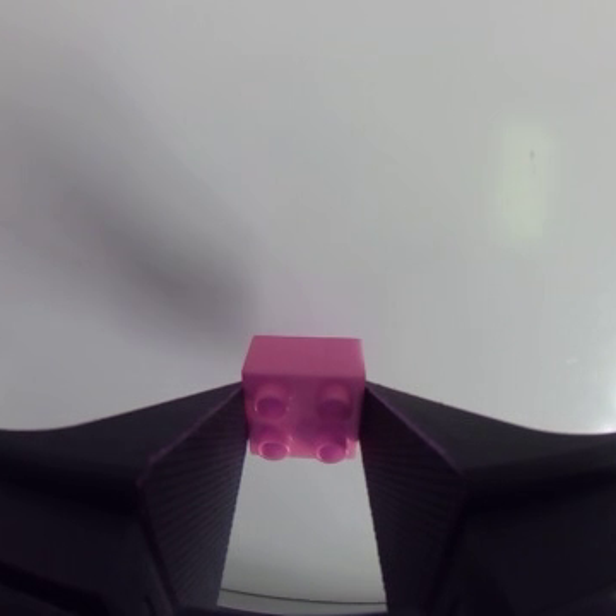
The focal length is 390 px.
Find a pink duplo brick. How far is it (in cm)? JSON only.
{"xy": [302, 370], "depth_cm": 9.4}
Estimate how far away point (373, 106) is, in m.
0.115
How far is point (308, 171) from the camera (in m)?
0.122
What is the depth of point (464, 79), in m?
0.111
